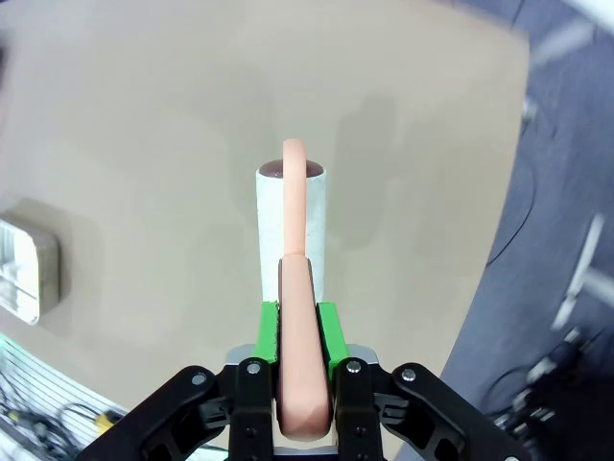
What's the as-the-crow-flies distance from the surface at <308, 431> to the lint roller at <284, 215>?
[a] 11.4 cm
[b] 23.1 cm
[a] 11.4 cm

How far is it from the surface at <403, 69> over to the surface at <242, 409>?
[a] 33.7 cm
[b] 52.0 cm
[a] 33.7 cm

Tell me the distance between the surface at <393, 15> and the surface at <96, 337>.
[a] 54.4 cm
[b] 29.4 cm
[a] 54.4 cm

How much distance separates the camera from the lint roller at <284, 215>?
[a] 18.6 cm
[b] 37.6 cm
[a] 18.6 cm

Of the surface at <286, 245> and the surface at <96, 337>, which lies nearer to the camera?
[a] the surface at <286, 245>
[b] the surface at <96, 337>
[a] the surface at <286, 245>

Find the depth of the surface at <393, 15>.
[a] 30.4 cm
[b] 64.3 cm
[a] 30.4 cm

